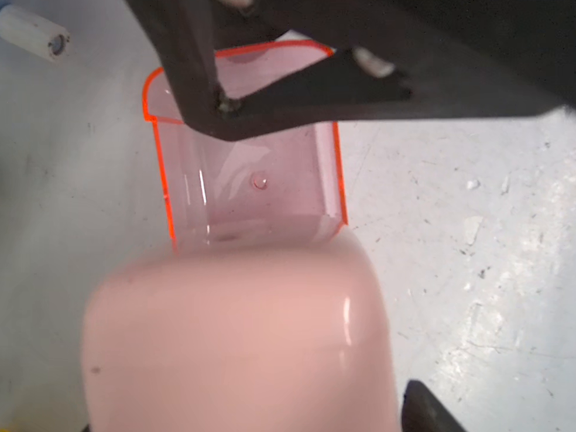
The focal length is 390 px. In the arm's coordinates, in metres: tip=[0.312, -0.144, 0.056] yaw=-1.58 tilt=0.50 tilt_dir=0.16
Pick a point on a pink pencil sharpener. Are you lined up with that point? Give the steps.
Pink pencil sharpener: at (240, 383)
Spot straight below the gripper: (267, 336)
Gap right in the picture ~ 0.002 m
Gap up in the picture ~ 0.022 m (as if seen from straight overhead; perspective puts the point's pixel below the landing spot)
Picture right, in the arm's axes = (cos(yaw), sin(yaw)) = (cos(-1.58), sin(-1.58)) = (-0.009, -1.000)
Picture up, in the arm's axes = (-sin(yaw), cos(yaw)) = (1.000, -0.009)
Move = gap right * picture right + gap up * picture up = 0.002 * (-0.009, -1.000) + 0.022 * (1.000, -0.009) = (0.022, -0.002) m
Goal = tip + move = (0.312, -0.144) + (0.022, -0.002) = (0.334, -0.146) m
Distance to move = sqrt(0.022**2 + (-0.002)**2) = 0.022 m
Lined up (within 0.02 m)? 0.022 >= 0.02, so no
